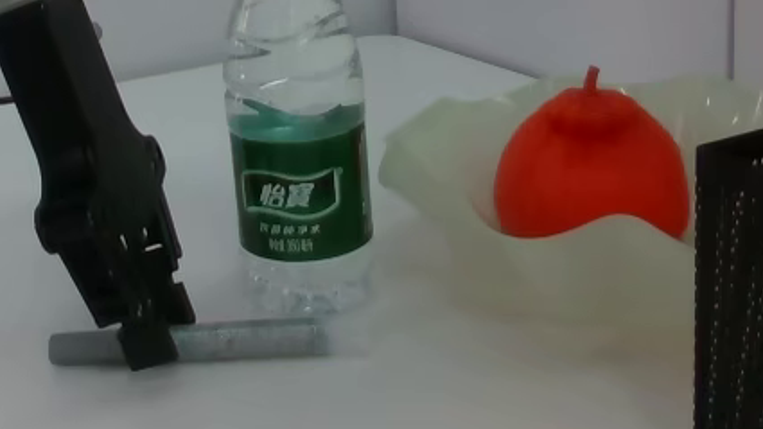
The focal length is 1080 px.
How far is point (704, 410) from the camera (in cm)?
33.3
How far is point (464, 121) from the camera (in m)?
0.558
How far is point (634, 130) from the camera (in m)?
0.493
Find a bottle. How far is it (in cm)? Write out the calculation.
Pixel: (295, 87)
Opposite edges: (226, 109), (363, 101)
Size in the image = √((363 − 226)² + (109 − 101)²) = 137 px
Actual size ≈ 5.7 cm
Distance = focal length × actual size / size in the image = 1080 × 5.7 / 137 = 44.9 cm
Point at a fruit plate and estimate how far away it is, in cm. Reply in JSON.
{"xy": [618, 271], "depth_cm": 40.3}
